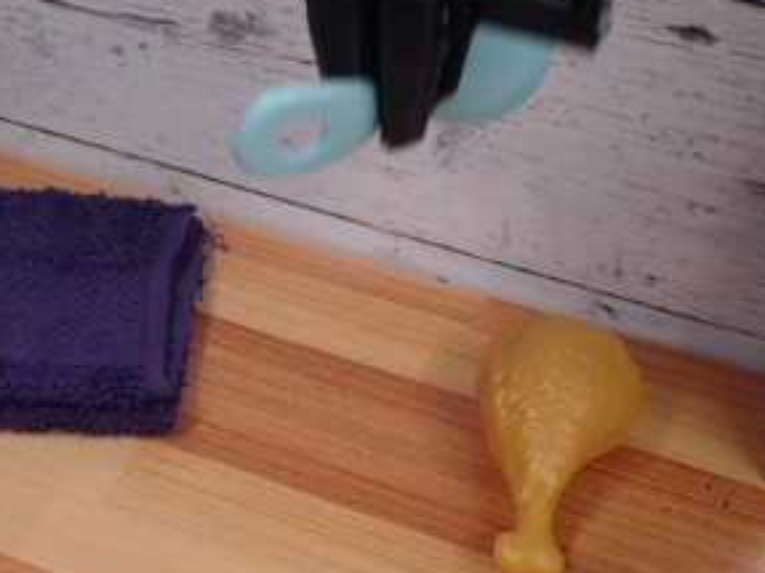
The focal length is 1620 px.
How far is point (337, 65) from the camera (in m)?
0.399
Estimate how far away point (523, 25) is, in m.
0.373
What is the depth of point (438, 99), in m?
0.394
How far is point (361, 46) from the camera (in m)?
0.398
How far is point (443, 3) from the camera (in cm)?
36.8
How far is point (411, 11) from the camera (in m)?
0.374
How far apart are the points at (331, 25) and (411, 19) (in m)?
0.022
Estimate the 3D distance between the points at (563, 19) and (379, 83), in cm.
6.4
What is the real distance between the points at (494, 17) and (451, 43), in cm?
1.1
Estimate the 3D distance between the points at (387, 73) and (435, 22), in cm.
5.0
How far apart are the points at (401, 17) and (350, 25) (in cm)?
1.5
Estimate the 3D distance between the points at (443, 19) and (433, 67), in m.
0.014
